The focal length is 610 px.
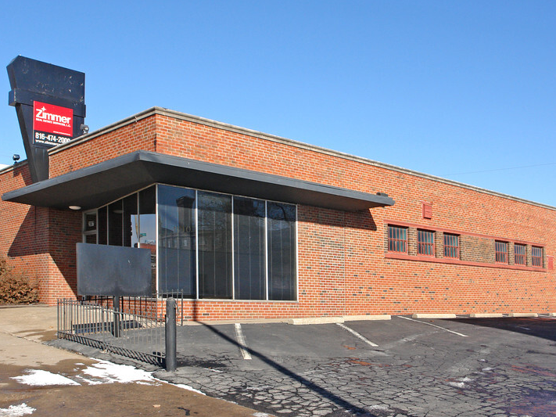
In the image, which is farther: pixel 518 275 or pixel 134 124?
pixel 518 275

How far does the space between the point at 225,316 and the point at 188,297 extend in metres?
1.16

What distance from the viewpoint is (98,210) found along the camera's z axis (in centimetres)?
1734

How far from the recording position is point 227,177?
549 inches

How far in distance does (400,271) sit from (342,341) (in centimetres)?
749

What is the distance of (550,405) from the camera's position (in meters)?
8.03

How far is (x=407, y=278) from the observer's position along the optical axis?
20.4 m

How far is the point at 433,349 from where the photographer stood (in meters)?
12.9

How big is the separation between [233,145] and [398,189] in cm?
731

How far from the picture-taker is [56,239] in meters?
17.7

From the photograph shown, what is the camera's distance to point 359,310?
1856 cm

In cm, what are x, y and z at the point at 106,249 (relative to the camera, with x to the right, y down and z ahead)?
(-293, 70, 1049)

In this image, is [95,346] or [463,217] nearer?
[95,346]

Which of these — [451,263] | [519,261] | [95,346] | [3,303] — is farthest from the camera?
[519,261]

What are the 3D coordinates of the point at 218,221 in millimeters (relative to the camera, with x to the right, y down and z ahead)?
(-1476, 331, 15137)

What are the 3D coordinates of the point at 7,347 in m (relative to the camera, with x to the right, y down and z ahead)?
(-4.95, 2.55, 11.25)

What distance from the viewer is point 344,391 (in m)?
8.47

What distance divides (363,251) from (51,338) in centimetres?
976

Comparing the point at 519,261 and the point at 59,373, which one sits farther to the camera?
the point at 519,261

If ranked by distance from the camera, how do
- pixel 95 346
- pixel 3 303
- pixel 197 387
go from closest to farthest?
pixel 197 387, pixel 95 346, pixel 3 303

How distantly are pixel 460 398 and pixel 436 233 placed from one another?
1418 centimetres

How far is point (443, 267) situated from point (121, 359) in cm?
1462

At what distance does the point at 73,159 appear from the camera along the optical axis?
53.8 ft
